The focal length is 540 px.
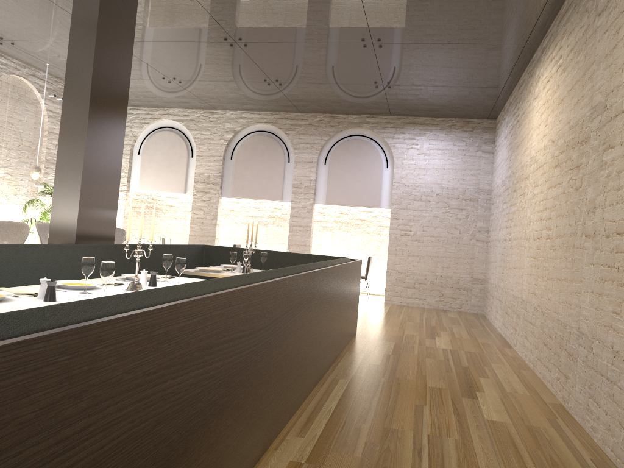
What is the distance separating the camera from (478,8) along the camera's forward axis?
587 centimetres

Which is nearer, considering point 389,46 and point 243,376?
point 243,376

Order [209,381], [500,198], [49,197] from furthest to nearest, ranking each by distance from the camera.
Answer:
[49,197] → [500,198] → [209,381]

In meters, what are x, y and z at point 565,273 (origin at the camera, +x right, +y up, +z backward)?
(2.24, -0.55, -4.77)

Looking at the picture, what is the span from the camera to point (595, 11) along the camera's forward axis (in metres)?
4.45

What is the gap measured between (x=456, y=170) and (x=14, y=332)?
1033 centimetres

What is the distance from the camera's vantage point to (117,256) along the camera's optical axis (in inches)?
212

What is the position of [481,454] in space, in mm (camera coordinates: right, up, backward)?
(1037, -1485, -3300)

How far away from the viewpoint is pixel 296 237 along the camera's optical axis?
11.5 meters

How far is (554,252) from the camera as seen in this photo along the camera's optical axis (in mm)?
5244

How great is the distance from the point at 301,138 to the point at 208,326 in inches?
381

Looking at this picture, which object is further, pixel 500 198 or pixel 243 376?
pixel 500 198

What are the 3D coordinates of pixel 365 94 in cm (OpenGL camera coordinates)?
(96, 210, -969)

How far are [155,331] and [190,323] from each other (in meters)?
0.26

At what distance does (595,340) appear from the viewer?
12.6 feet

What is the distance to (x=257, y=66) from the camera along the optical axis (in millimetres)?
8567

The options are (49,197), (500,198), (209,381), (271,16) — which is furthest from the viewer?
(49,197)

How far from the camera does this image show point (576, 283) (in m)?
4.43

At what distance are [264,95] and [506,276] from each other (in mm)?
5495

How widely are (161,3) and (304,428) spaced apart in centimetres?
518

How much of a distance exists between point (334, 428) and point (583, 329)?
209cm

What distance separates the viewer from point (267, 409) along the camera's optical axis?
9.97 feet
